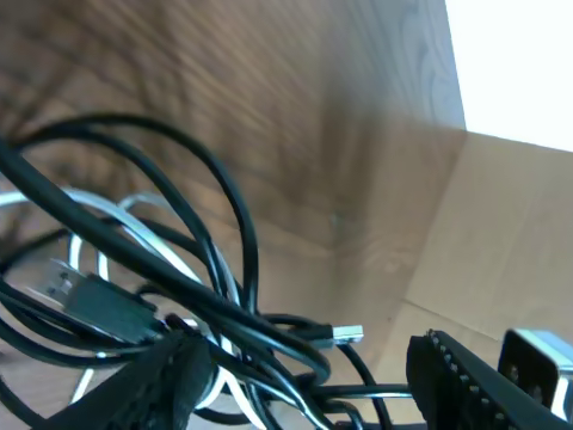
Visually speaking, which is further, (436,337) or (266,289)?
(266,289)

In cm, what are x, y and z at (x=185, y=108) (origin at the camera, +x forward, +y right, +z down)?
(20.0, -5.1, -5.4)

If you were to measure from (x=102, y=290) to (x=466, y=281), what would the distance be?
81.9 centimetres

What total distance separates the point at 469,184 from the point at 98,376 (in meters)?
0.818

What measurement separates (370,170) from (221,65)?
0.880ft

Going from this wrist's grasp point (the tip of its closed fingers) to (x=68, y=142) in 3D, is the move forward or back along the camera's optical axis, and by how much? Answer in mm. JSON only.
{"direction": "forward", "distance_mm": 64}

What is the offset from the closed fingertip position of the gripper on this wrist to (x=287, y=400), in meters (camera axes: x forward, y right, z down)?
(0.029, -0.005, 0.026)

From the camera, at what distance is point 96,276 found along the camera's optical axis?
0.446 ft

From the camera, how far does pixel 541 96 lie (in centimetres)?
59.2

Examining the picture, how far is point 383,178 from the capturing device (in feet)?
1.609

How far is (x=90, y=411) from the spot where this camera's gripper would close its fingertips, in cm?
4.9

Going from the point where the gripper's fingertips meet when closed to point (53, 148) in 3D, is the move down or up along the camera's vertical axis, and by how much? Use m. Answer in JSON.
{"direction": "up", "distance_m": 0.059}

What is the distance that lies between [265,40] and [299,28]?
36mm

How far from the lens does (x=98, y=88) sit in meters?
0.161

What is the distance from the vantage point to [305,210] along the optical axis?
0.343 metres

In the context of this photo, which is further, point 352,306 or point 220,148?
point 352,306

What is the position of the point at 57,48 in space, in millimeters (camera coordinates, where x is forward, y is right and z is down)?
(144, -82, -60)

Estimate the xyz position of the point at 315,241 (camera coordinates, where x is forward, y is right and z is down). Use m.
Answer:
(0.382, 0.029, 0.026)

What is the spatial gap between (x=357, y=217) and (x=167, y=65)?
1.038ft

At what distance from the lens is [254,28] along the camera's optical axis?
0.726 feet

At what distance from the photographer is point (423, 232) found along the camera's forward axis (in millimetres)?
803

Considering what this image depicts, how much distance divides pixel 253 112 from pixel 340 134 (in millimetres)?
129

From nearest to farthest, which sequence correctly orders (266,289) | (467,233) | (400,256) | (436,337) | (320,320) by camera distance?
(436,337), (266,289), (320,320), (400,256), (467,233)

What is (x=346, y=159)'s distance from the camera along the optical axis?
0.380 meters

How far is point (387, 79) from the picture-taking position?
0.400 metres

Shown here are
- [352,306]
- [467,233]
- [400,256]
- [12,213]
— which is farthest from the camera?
[467,233]
